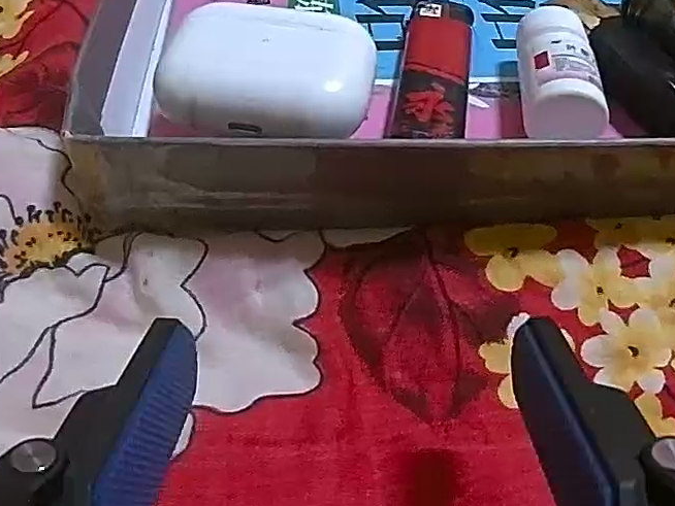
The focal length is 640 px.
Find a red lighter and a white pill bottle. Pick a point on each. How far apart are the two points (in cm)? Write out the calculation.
Red lighter: at (434, 85), depth ≈ 20.0 cm
White pill bottle: at (559, 74), depth ≈ 18.5 cm
Offset across the image ≈ 3.7 cm
Depth offset = 20.0 − 18.5 = 1.5 cm
Straight-line distance = √(offset across the image² + depth offset²) = √(3.7² + 1.5²) = 4.0 cm
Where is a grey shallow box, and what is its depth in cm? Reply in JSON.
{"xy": [470, 182], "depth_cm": 17.0}
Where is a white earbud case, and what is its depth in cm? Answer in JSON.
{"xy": [263, 76], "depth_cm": 15.8}
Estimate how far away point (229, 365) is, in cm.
15.5
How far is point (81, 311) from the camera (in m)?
0.158
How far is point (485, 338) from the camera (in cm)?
16.5
